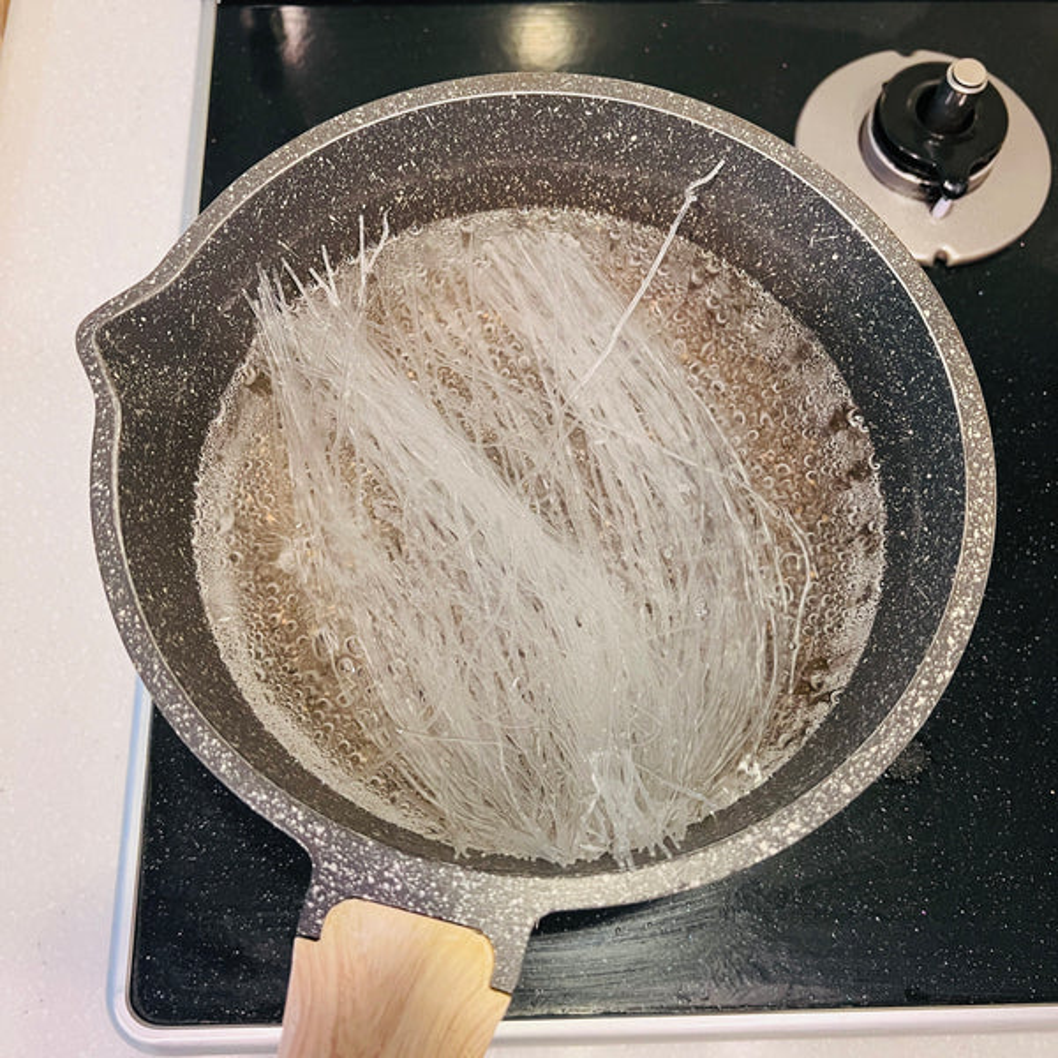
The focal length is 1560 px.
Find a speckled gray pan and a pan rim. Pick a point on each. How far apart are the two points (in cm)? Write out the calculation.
Speckled gray pan: at (600, 173), depth: about 38.6 cm
Pan rim: at (466, 879), depth: about 31.4 cm
Difference across the image: about 16.1 cm
Depth difference = 38.6 - 31.4 = 7.2 cm
Straight-line distance = sqrt(difference across the image^2 + depth difference^2) = sqrt(16.1^2 + 7.2^2) = 17.6 cm
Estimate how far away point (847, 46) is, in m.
0.438
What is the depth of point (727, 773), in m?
0.355
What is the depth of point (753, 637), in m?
0.366
